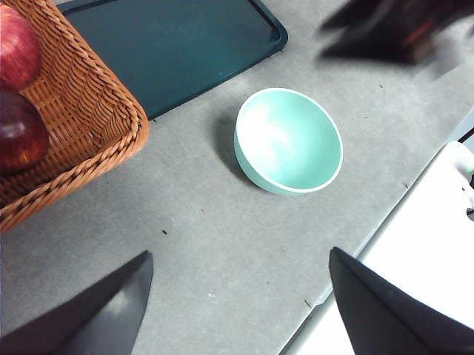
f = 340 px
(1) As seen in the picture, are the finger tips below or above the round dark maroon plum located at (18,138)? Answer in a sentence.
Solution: The finger tips appear below the round dark maroon plum located at (18,138) in the picture.
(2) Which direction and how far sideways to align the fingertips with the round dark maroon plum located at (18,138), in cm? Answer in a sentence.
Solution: The left/right gap between the gripper fingers and the round dark maroon plum located at (18,138) measures 16.5 cm left.
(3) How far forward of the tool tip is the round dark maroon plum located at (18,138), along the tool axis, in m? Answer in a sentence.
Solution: The approach-axis offset between the TCP and the round dark maroon plum located at (18,138) is 0.137 m.
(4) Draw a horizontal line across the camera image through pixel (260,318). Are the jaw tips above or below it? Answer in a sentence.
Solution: The jaw tips appear above pixel (260,318) in the camera image.
